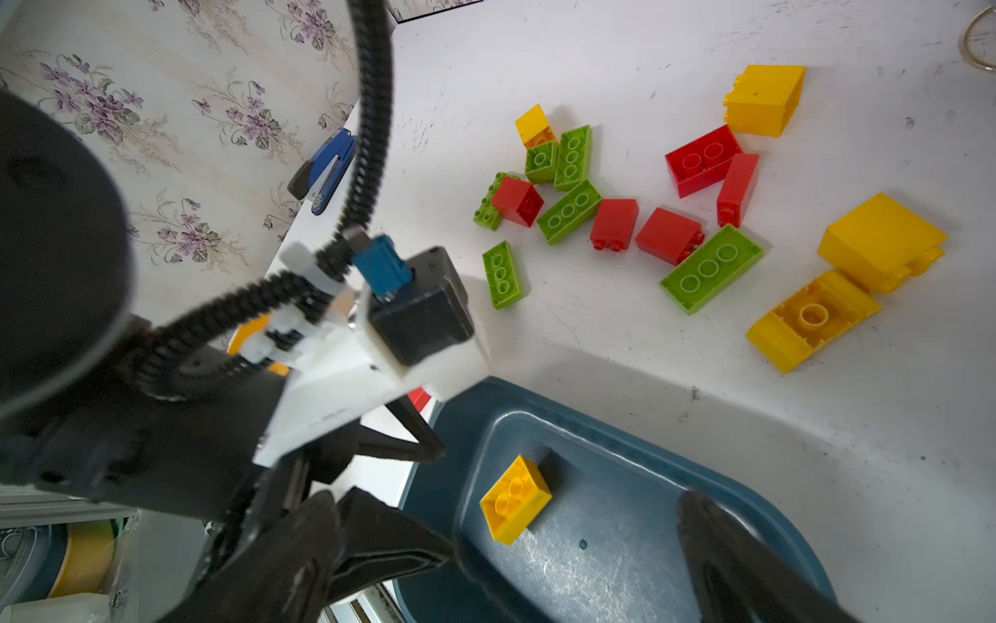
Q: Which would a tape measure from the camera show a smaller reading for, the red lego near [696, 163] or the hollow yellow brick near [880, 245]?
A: the hollow yellow brick
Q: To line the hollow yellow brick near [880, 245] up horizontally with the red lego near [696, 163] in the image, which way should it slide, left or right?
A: left
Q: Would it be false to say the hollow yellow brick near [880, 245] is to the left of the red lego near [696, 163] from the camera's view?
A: yes
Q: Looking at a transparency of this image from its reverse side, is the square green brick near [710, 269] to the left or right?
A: left
